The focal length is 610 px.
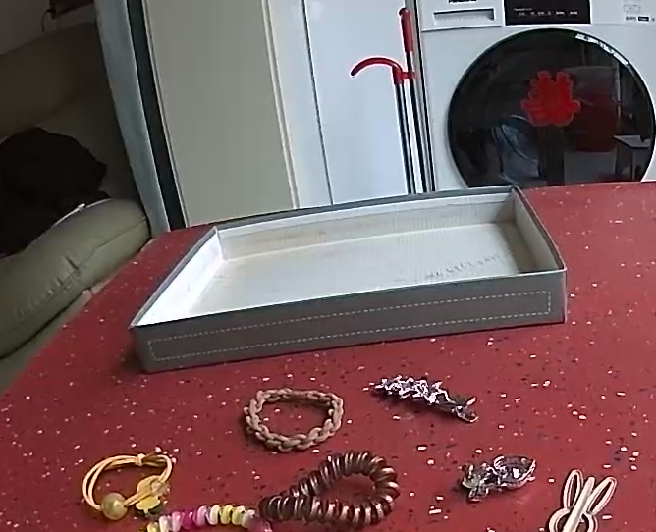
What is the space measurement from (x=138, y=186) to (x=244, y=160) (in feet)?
0.944

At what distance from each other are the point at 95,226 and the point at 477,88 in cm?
88.1

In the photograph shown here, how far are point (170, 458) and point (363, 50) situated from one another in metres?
1.262

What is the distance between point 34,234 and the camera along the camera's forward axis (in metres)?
1.266

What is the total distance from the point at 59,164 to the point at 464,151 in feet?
3.279

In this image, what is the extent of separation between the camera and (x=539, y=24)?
1.253 m

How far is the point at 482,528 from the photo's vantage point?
8.69 inches

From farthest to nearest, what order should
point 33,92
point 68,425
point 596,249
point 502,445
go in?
1. point 33,92
2. point 596,249
3. point 68,425
4. point 502,445

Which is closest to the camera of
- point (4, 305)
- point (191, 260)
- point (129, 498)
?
point (129, 498)

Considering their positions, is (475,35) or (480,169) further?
(480,169)

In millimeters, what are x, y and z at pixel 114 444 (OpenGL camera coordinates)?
(-133, -99, -340)

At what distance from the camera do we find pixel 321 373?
1.182 feet

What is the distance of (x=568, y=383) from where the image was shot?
0.982ft

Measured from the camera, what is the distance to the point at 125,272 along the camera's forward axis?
2.147 ft

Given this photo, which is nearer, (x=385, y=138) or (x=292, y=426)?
(x=292, y=426)

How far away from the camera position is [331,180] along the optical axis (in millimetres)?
1548

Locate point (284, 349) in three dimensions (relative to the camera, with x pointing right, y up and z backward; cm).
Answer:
(-2.9, -5.3, -39.0)

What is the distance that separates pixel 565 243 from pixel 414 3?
1.021 meters

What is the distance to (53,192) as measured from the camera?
135.2cm

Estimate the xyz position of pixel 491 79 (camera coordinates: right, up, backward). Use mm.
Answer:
(354, 444, -1329)

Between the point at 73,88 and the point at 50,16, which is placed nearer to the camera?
the point at 73,88

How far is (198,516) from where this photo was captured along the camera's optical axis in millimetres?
255

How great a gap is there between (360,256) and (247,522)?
30.6cm
